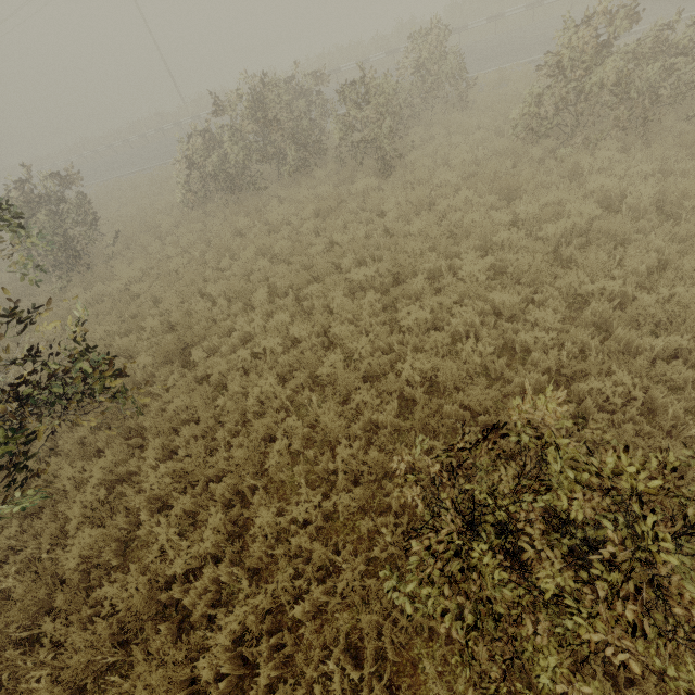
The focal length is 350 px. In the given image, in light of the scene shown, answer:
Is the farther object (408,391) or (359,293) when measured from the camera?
(359,293)

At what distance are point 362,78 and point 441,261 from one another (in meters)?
7.49

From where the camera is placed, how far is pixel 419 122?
14.6 metres

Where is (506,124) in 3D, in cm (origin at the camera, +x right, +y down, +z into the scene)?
(522, -732, 1141)

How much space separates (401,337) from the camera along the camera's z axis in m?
6.55

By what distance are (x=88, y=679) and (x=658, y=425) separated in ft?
26.5

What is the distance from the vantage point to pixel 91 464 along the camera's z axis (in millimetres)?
6492

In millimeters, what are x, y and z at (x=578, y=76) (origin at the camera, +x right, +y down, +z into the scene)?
(5712, -6707, 8602)

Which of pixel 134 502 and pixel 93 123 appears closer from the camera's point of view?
pixel 134 502

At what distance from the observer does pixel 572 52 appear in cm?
822

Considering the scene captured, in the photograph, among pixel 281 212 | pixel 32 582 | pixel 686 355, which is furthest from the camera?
pixel 281 212

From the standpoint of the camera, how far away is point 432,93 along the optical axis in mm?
13422

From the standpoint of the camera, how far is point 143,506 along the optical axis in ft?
18.5

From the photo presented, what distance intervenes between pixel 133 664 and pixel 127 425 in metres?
4.07

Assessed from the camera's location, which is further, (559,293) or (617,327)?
(559,293)

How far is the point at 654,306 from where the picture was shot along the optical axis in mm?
5176

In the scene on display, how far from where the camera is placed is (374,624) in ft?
12.6

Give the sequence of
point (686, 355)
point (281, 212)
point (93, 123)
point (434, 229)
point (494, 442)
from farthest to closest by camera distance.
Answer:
1. point (93, 123)
2. point (281, 212)
3. point (434, 229)
4. point (686, 355)
5. point (494, 442)

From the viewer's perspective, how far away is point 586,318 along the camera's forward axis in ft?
18.5

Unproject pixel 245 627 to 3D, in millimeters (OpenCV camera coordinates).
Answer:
(-1270, 3499, 4348)

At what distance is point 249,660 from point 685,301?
738cm
